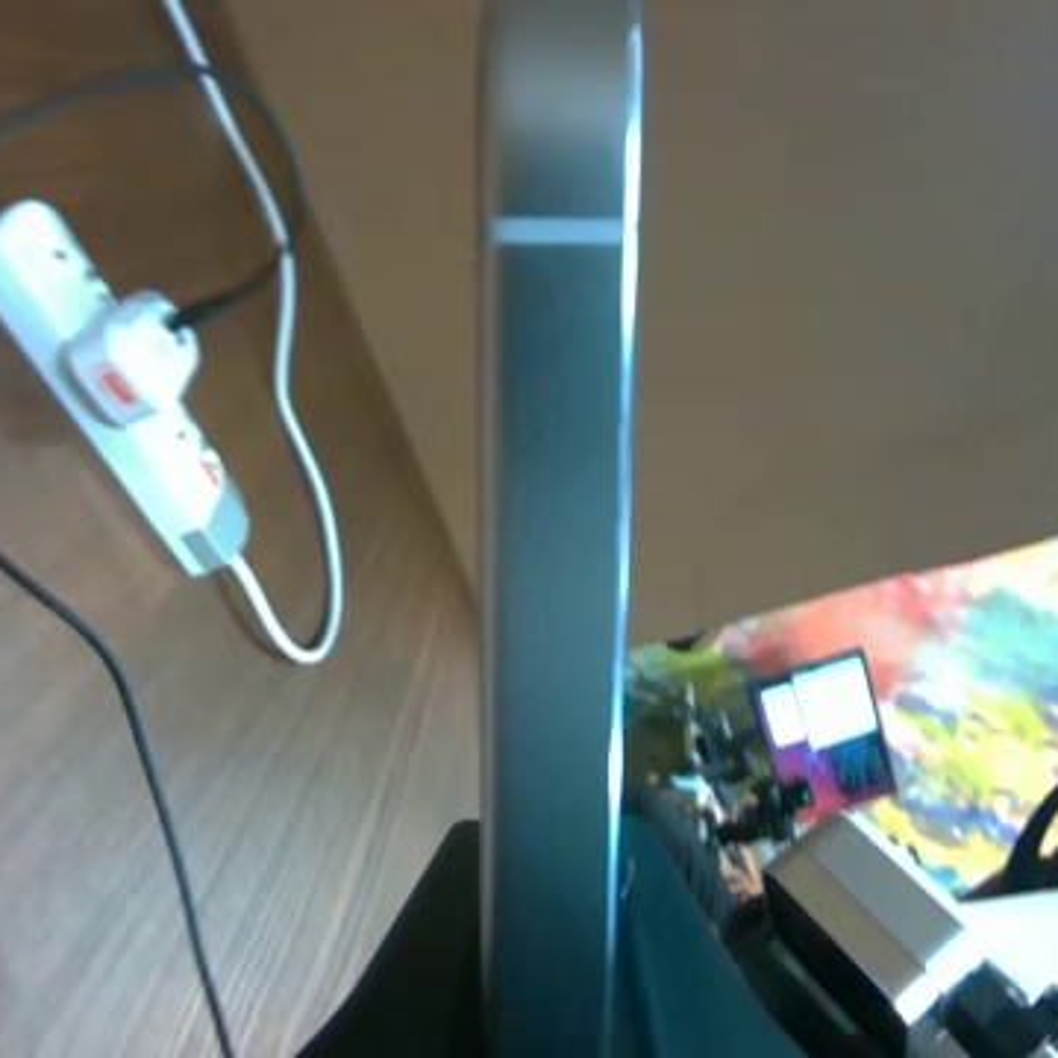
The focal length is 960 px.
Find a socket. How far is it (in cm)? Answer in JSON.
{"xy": [116, 362], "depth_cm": 43.9}
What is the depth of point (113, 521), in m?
0.48
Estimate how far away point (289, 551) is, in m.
0.65
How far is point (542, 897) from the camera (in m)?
0.06
